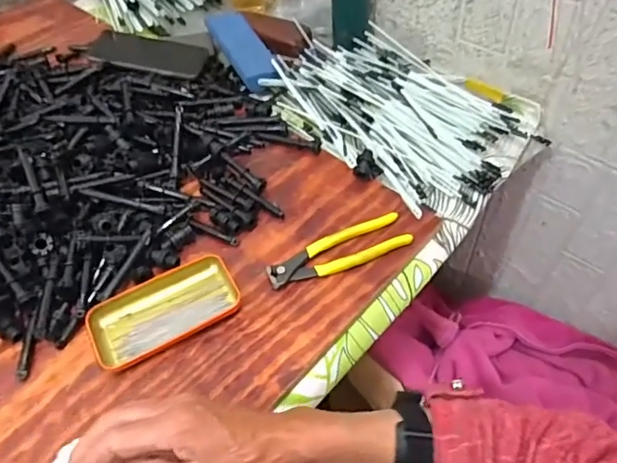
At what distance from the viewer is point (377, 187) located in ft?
2.045

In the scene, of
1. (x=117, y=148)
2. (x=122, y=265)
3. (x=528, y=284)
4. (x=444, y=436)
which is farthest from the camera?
(x=528, y=284)

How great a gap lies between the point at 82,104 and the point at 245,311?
0.404 metres

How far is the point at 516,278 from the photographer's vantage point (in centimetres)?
97.9

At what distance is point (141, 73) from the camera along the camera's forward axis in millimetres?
745

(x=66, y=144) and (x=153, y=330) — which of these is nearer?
(x=153, y=330)

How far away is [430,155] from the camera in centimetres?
62.0

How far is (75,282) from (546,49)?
0.648 meters

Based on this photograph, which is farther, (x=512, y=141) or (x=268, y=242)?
(x=512, y=141)

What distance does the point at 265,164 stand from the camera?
0.665m

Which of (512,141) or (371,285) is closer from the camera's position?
(371,285)

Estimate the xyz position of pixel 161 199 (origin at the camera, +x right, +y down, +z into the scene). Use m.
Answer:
(-0.177, -0.039, 0.606)

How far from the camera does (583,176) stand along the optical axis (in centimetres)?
71.7

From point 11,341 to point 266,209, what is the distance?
0.294 meters

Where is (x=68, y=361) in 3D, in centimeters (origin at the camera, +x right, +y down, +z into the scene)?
(-23.6, 12.8, 50.0)

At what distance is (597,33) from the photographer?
582 millimetres

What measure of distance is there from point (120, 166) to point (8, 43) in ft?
1.621

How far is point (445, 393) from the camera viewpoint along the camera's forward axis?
1.264ft

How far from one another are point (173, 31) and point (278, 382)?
28.23 inches

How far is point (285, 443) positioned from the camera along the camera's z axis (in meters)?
0.346

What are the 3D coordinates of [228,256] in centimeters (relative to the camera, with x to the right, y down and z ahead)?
(-9.0, 2.9, 56.6)

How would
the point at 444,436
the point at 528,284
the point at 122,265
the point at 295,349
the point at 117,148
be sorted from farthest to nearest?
1. the point at 528,284
2. the point at 117,148
3. the point at 122,265
4. the point at 295,349
5. the point at 444,436
